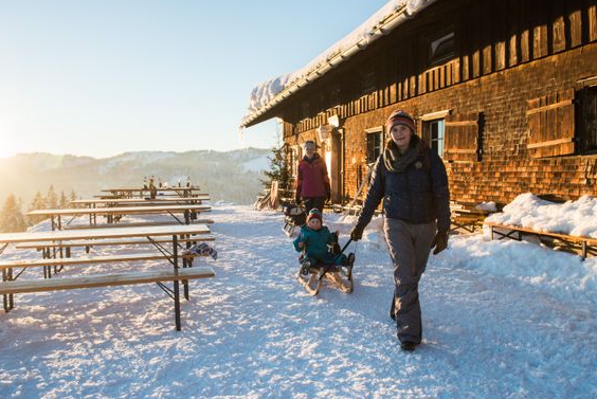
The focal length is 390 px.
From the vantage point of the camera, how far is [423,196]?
366 centimetres

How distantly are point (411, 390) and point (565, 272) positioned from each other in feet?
12.6

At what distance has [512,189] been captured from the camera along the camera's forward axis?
7.53m

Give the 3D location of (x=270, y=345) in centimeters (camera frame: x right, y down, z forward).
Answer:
(-26, 137, 368)

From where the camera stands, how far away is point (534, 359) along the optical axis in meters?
3.32

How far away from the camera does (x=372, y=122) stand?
485 inches

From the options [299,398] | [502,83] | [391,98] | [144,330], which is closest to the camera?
[299,398]

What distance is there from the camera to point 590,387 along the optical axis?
287 cm

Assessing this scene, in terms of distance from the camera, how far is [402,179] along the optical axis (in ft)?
12.1

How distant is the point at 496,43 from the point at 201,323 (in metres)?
7.46

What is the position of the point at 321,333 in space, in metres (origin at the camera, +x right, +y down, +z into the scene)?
(0.23, 1.34, 3.91)

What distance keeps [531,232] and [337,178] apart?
8.98m

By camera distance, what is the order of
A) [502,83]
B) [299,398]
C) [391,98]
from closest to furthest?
[299,398] < [502,83] < [391,98]

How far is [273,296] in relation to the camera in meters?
5.15

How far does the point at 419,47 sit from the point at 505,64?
9.43 ft

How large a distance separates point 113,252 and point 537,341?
25.9 feet

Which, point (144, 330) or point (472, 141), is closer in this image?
point (144, 330)

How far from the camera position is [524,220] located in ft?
20.9

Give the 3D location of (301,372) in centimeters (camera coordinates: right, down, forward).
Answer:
(2, 139, 316)

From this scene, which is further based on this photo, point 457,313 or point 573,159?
point 573,159

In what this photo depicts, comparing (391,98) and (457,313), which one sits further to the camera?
(391,98)

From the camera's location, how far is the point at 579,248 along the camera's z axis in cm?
609

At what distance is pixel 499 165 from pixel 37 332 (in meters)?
7.94
